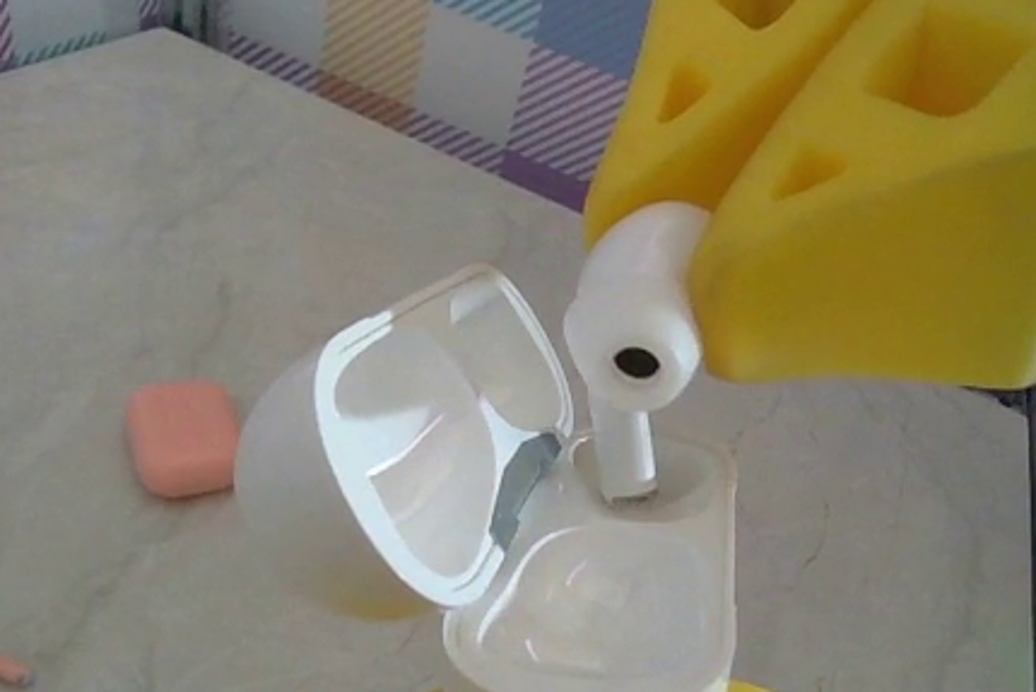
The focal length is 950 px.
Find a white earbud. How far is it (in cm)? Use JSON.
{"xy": [630, 324], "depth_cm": 8.2}
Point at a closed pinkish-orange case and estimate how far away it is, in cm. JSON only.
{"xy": [181, 440], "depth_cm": 39.1}
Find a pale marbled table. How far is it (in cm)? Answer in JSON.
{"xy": [34, 247], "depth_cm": 49.1}
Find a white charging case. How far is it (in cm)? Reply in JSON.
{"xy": [593, 618], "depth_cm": 7.0}
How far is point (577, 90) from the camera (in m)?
0.722
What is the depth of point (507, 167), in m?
0.776
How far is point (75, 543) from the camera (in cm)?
36.2
